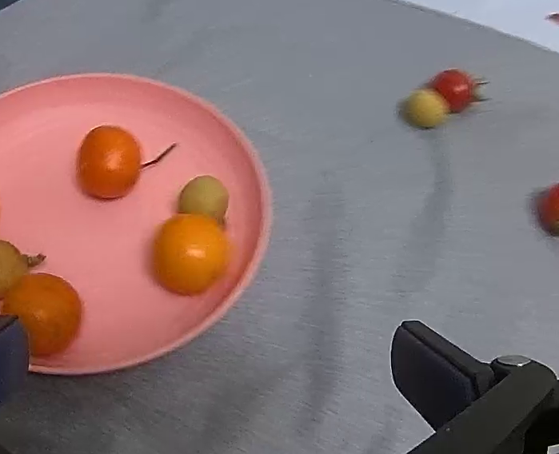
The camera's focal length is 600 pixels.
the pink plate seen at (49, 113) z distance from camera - 13.7 inches
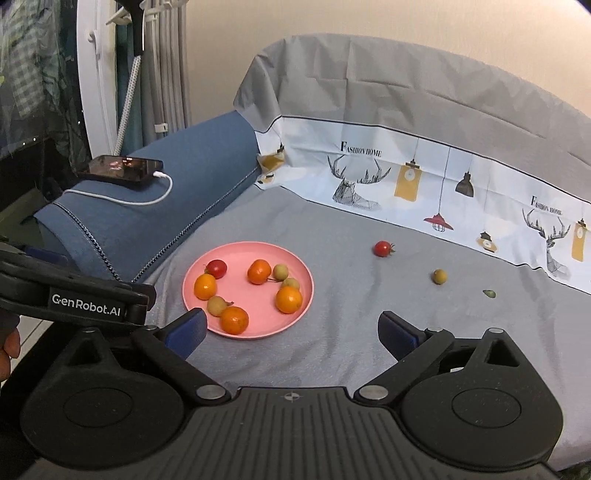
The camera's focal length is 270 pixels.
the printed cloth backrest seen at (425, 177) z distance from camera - 26.9 inches
